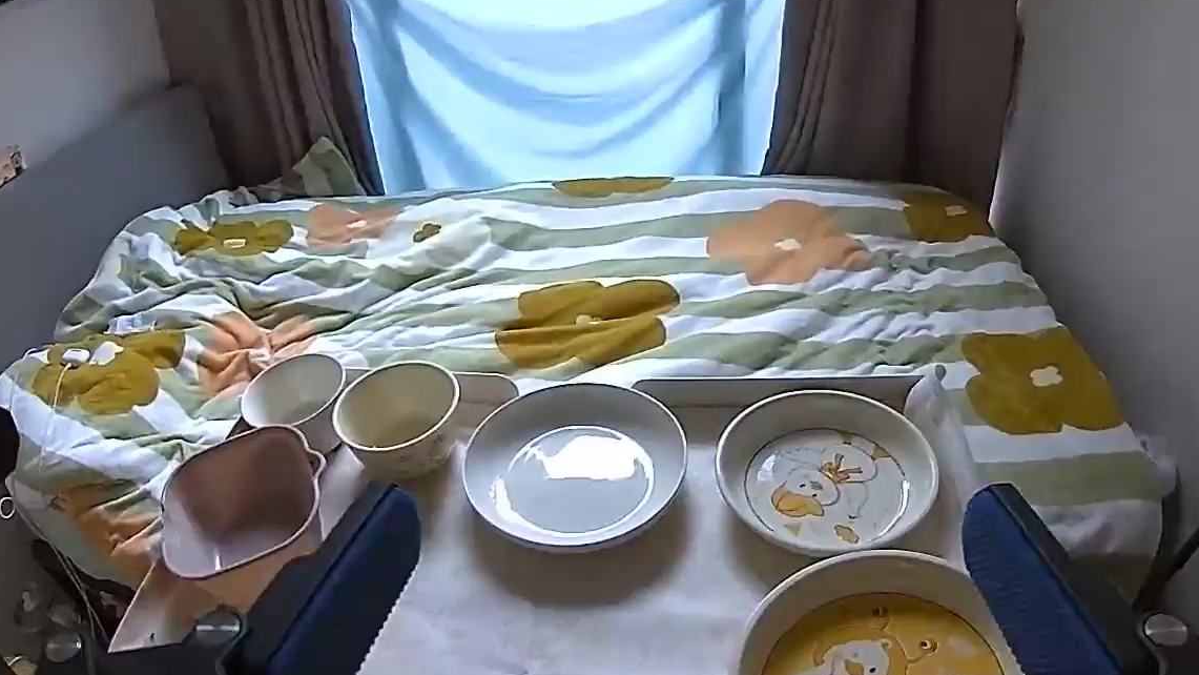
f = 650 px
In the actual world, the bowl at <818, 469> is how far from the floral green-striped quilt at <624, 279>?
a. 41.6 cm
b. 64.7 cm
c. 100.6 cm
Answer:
b.
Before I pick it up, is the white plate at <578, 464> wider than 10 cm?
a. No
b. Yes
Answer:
b.
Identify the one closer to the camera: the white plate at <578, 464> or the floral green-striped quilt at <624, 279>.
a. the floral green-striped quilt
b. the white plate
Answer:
b.
